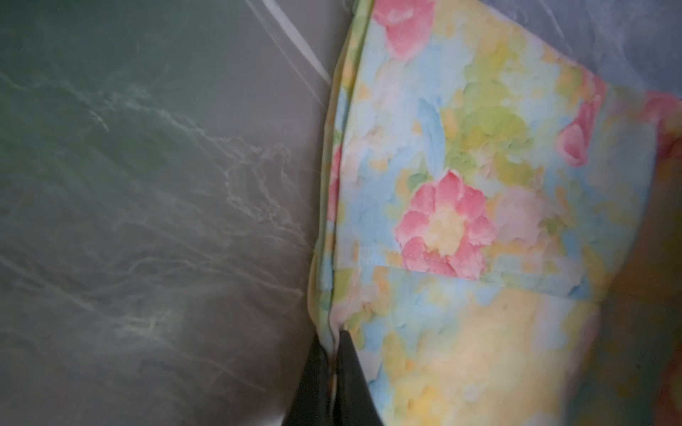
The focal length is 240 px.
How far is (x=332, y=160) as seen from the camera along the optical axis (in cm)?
9.7

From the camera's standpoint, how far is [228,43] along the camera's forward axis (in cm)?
8.9

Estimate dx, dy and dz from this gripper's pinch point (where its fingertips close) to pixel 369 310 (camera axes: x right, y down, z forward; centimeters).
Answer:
(1.6, -1.2, 0.4)

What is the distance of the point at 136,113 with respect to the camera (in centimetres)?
8.1

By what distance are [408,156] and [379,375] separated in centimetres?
8.6

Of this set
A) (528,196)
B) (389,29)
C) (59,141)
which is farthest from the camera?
(528,196)

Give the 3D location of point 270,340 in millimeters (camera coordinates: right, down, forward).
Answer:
(-24, 48, 93)

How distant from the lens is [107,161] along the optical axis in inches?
3.09

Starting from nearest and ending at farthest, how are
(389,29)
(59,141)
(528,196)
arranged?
1. (59,141)
2. (389,29)
3. (528,196)

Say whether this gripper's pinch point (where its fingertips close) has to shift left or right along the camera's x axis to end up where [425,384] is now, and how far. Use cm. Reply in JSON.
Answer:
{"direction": "right", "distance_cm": 4.1}

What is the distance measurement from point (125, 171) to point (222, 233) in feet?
0.118

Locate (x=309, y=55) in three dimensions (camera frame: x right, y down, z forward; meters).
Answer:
(-0.009, -0.059, 0.098)

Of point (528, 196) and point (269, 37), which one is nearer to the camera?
point (269, 37)

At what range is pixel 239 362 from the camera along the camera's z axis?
0.294ft

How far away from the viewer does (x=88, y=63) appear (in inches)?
3.03

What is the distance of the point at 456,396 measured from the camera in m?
0.105

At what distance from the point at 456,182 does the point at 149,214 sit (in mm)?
122

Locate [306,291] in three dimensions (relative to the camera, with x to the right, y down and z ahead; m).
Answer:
(-0.011, 0.031, 0.097)

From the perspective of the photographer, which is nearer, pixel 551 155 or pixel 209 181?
pixel 209 181

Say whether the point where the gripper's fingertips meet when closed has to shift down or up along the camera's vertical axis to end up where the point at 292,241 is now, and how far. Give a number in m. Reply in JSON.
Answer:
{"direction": "up", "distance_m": 0.039}

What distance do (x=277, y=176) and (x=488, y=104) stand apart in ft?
0.336

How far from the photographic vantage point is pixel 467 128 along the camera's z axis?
10.9 centimetres

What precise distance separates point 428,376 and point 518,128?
0.384 ft

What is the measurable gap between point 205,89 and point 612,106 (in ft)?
0.749

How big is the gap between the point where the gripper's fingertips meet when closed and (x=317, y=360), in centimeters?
2.0

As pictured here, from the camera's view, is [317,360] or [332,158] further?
[332,158]

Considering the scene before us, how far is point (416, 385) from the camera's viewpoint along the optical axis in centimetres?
10.1
